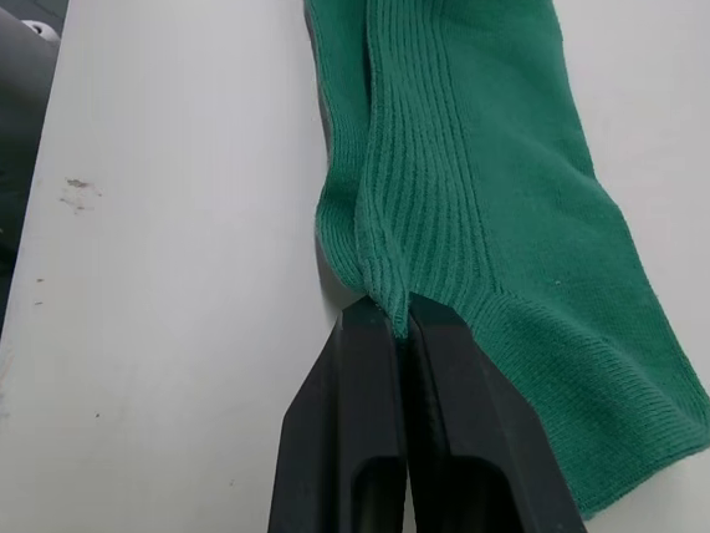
what's the real distance the spot at pixel column 415, row 28 to the spot at pixel column 102, row 189
[inches]
3.8
How far is the spot at pixel column 29, row 424 to the spot at pixel column 581, row 240? [inches]
5.4
Give the depth of the spot at pixel column 415, row 28 relative to the camera. [inches]
5.4
Which one's further back, the spot at pixel column 626, row 477 or the spot at pixel column 581, row 240?
spot at pixel column 581, row 240
Taking depth into account, what's the distance between the spot at pixel column 341, row 79 and the spot at pixel column 626, row 477? [inches]
4.4
Is the distance from the camera to the spot at pixel column 480, row 70 greater than the distance to the spot at pixel column 29, row 424? True or false?
true
